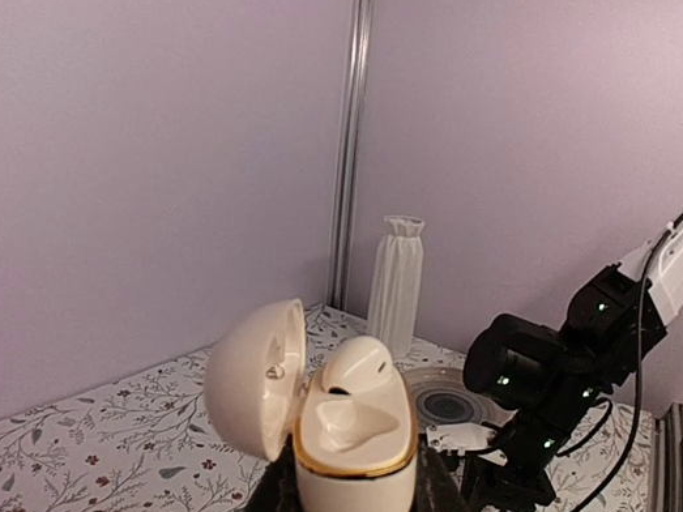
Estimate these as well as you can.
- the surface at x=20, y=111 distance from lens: 0.406 m
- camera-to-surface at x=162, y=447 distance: 0.478 m
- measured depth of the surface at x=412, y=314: 0.742 m
